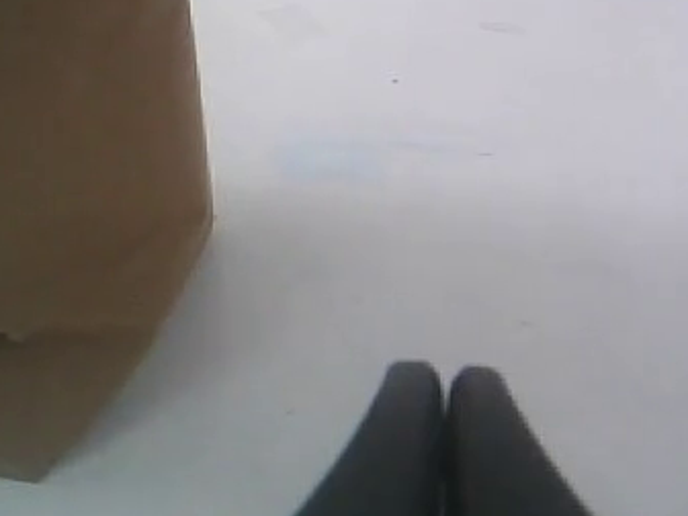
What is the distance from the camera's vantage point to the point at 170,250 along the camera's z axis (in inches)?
14.75

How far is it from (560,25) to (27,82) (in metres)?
0.408

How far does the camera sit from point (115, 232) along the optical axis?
33.5 centimetres

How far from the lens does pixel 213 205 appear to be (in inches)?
18.40

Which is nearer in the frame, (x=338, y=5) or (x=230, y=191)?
(x=230, y=191)

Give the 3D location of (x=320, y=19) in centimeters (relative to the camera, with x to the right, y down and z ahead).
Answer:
(-1.5, -14.9, 62.5)

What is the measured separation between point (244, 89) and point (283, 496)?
279 mm

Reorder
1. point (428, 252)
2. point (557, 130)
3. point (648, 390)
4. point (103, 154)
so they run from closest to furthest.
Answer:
1. point (103, 154)
2. point (648, 390)
3. point (428, 252)
4. point (557, 130)

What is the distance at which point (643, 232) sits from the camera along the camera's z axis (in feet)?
1.437

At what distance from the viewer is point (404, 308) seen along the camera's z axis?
405 mm

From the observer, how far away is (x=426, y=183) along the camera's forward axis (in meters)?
0.475

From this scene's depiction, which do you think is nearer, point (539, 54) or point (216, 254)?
point (216, 254)

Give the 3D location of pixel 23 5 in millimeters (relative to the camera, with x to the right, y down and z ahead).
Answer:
(-82, -65, 265)

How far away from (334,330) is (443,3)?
0.318 meters

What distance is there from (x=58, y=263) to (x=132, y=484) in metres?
0.077

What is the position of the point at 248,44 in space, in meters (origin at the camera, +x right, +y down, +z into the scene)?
(-0.057, -0.127, 0.599)

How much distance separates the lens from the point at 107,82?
29.8 centimetres

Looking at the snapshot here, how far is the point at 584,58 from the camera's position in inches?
22.58

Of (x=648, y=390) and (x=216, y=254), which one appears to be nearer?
(x=648, y=390)

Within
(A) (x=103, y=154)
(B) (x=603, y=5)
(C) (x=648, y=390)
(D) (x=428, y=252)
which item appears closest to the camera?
(A) (x=103, y=154)

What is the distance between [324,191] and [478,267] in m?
0.090

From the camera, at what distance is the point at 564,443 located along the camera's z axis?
0.345m

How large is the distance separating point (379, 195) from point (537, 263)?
8.5 centimetres
